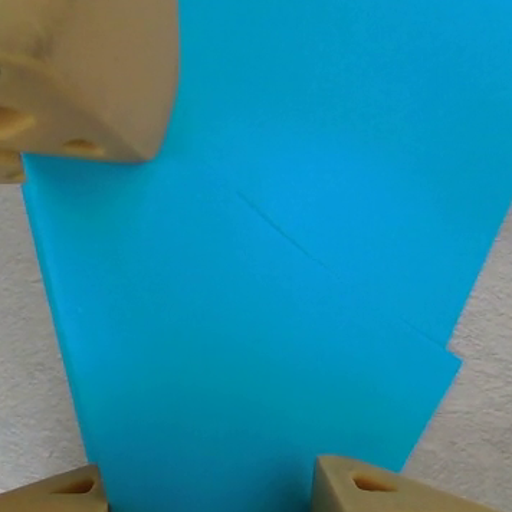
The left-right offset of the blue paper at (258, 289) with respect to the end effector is 0.6cm to the right.
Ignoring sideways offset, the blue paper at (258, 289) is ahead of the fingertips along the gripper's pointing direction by 2.1cm.
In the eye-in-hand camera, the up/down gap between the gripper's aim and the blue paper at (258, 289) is 2.6cm up.
